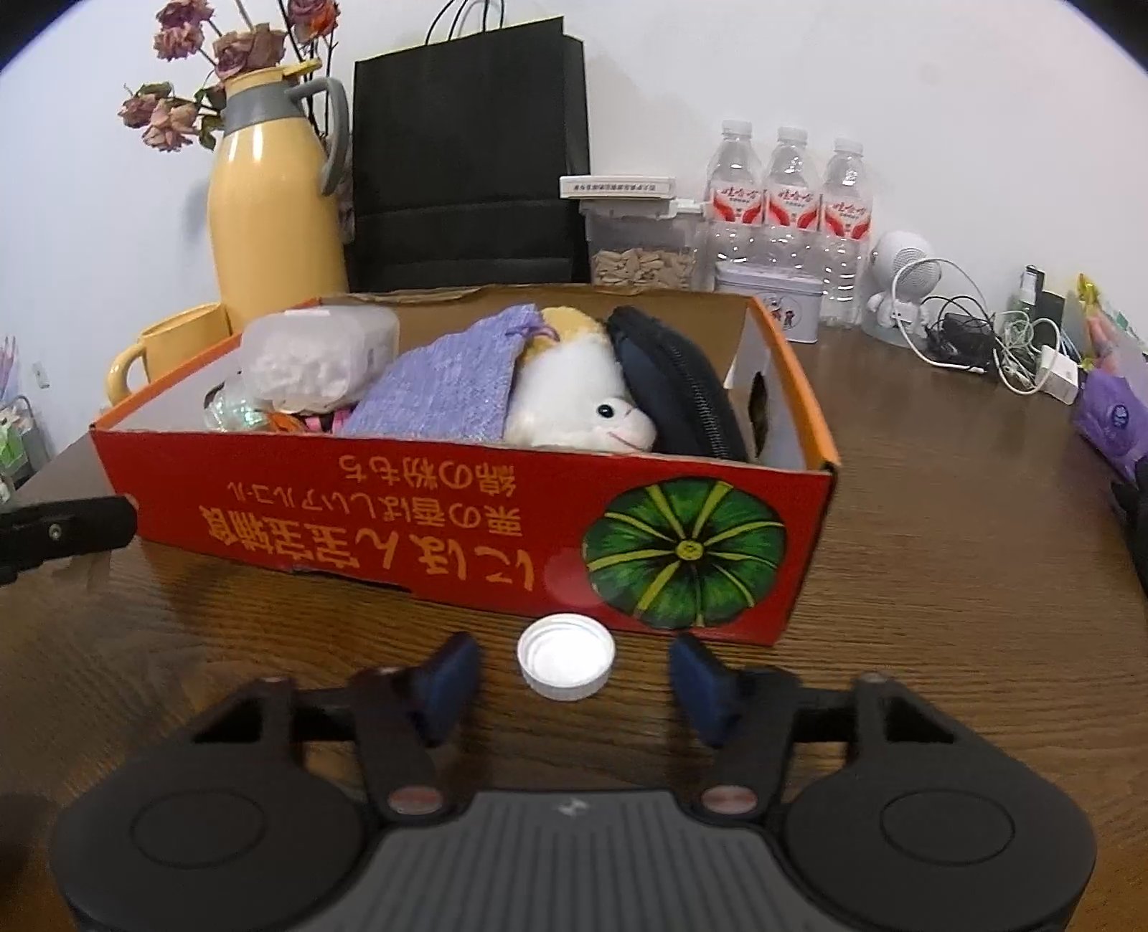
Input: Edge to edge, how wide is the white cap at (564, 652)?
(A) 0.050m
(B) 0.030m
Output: (B)
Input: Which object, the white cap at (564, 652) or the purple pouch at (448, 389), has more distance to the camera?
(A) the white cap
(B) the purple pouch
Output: (B)
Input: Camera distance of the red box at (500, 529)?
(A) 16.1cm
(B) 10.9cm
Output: (A)
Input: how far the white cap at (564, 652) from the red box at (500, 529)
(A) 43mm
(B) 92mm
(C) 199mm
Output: (A)
